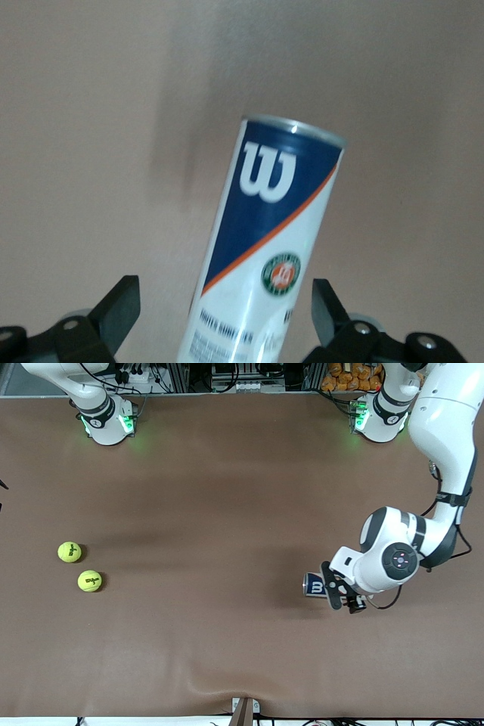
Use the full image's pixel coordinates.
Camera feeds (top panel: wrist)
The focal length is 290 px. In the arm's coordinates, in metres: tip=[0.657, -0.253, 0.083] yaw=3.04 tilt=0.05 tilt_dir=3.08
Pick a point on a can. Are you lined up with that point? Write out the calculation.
Can: pixel (272, 226)
Where the gripper would land: (226, 278)
Offset right in the picture ≈ 0.030 m
Offset up in the picture ≈ 0.034 m
Picture right, in the arm's axes = (cos(yaw), sin(yaw)) = (cos(3.04), sin(3.04)) = (-0.995, 0.101)
Picture up, in the arm's axes = (-sin(yaw), cos(yaw)) = (-0.101, -0.995)
Move = offset right × picture right + offset up × picture up = 0.030 × (-0.995, 0.101) + 0.034 × (-0.101, -0.995) = (-0.033, -0.031) m
Target = tip + move = (0.657, -0.253) + (-0.033, -0.031) = (0.624, -0.284) m
Distance to move = √((-0.033)² + (-0.031)²) = 0.045 m
Lined up (within 0.02 m)? 0.045 ≥ 0.02, so no
